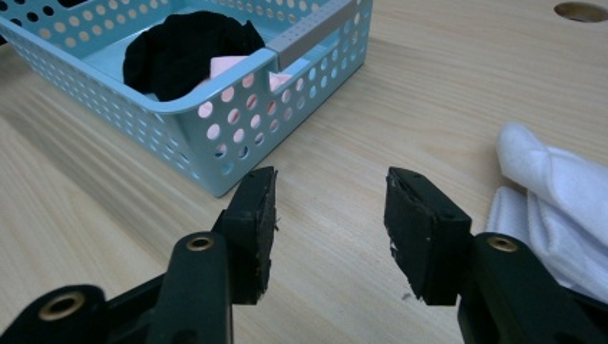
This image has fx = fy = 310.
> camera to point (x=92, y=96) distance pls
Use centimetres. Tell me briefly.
Point (x=92, y=96) sits 21.9 cm from the camera.
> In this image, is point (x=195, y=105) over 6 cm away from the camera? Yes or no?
Yes
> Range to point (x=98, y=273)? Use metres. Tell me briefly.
In this image, the depth of point (x=98, y=273) is roughly 0.179 m.
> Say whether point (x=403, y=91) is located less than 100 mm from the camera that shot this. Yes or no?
No
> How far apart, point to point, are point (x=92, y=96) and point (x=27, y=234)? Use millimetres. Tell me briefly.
The real-world distance between point (x=92, y=96) and point (x=27, y=234) is approximately 100 mm.
